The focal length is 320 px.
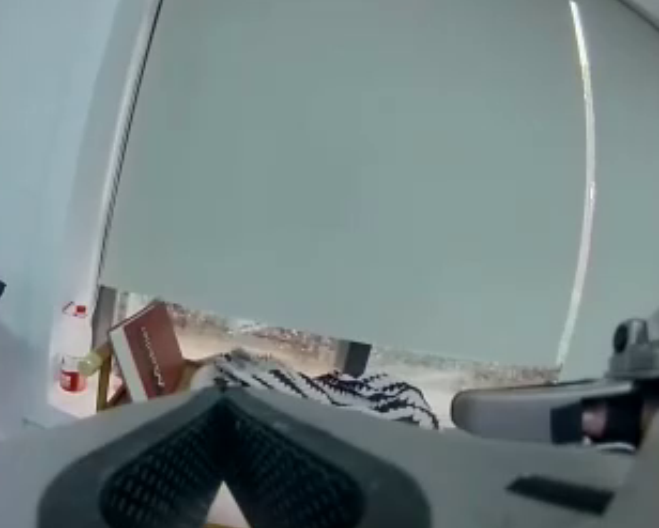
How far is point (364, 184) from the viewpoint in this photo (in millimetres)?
1022

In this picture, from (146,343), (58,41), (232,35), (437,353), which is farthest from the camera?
(437,353)

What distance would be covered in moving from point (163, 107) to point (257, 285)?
0.662 meters

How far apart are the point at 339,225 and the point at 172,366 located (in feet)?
2.076

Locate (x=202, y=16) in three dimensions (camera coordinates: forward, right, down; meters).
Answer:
(0.864, -0.378, -0.861)

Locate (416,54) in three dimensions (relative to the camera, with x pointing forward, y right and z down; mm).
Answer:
(1021, 337, -695)

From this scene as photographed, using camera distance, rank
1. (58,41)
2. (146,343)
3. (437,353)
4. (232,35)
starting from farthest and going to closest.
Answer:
(437,353) > (232,35) > (58,41) > (146,343)

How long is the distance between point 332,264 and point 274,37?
0.771m

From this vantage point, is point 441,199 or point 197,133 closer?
point 197,133

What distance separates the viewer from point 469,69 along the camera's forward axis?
106.3 centimetres

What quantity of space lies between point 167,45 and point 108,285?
34.02 inches

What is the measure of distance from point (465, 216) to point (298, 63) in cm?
73.7

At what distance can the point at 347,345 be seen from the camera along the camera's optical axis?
1.108m

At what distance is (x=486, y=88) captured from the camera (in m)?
1.082

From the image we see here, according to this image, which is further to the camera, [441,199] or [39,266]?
[441,199]

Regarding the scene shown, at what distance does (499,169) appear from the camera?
3.646ft

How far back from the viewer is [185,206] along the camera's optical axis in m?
0.918

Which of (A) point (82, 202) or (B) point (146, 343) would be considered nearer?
(B) point (146, 343)

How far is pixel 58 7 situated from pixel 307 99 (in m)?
0.884

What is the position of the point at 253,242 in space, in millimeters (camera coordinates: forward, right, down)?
(972, -228, -64)

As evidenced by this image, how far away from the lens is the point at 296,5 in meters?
0.926

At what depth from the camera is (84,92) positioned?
2.108 ft

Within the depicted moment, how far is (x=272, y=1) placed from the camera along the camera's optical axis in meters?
0.909
